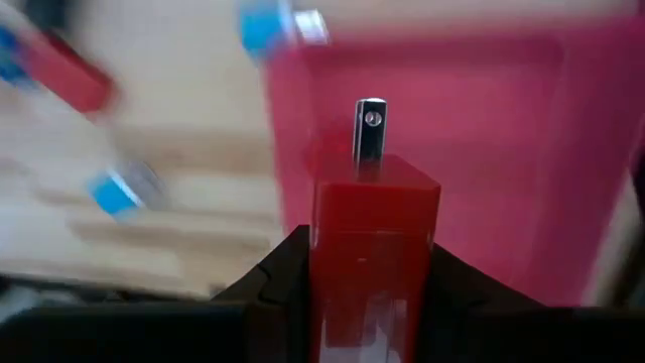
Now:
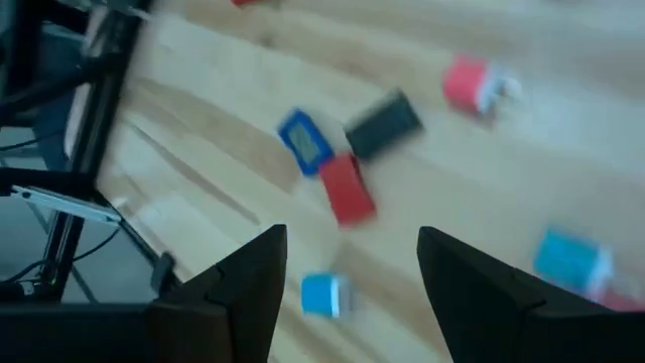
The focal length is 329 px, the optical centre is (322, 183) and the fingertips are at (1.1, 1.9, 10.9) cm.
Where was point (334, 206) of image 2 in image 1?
[69, 102]
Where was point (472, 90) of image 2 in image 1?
out of view
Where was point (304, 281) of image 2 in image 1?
[95, 192]
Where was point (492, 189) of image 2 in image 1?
out of view
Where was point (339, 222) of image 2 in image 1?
[85, 115]
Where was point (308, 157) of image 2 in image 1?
[1, 62]
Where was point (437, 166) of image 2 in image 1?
out of view
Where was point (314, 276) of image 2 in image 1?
[105, 183]
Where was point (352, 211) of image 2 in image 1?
[88, 96]
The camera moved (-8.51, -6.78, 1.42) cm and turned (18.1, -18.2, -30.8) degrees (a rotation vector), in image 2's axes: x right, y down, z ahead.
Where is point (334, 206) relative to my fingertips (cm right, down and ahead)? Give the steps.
Same point in image 1: (69, 102)
Lens distortion: small
Without the rotation = (69, 102) rotated by (-18.1, 18.2, 30.8) degrees = (248, 138)
Disparity in x = 248 - 334 = -86 px
Pixels from centre = 248 - 322 = -74 px
Depth = (focal length * move right - pixels from centre * move ahead) / disparity = (329 * (-8.51) - (-74) * 1.42) / (-86) = (-2799.79 - (-105.08)) / (-86) = -2694.71 / (-86) = 31.3 cm
Right of the camera = (x - centre x) * depth / focal length = (334 - 322) * 31.3 / 329 = 1.1 cm
Down from the camera = (y - centre y) * depth / focal length = (206 - 183) * 31.3 / 329 = 2.2 cm
Offset = (right, down, depth) - fingertips = (1.1, 2.2, 31.3) - (1.1, 1.9, 10.9) = (0.0, 0.3, 20.4) cm
If I closed now, would that point be between the fingertips? no
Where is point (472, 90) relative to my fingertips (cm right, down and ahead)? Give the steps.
Same point in image 1: out of view, so can't triangulate
Estimated depth ≈ 23.5 cm
Right of the camera = (x - centre x) * depth / focal length = (472 - 322) * 23.5 / 329 = 10.7 cm
Down from the camera = (y - centre y) * depth / focal length = (90 - 183) * 23.5 / 329 = -6.6 cm
Offset = (right, down, depth) - fingertips = (10.7, -6.6, 23.5) - (1.1, 1.9, 10.9) = (9.6, -8.5, 12.6) cm
If I closed now, would that point be between the fingertips? no
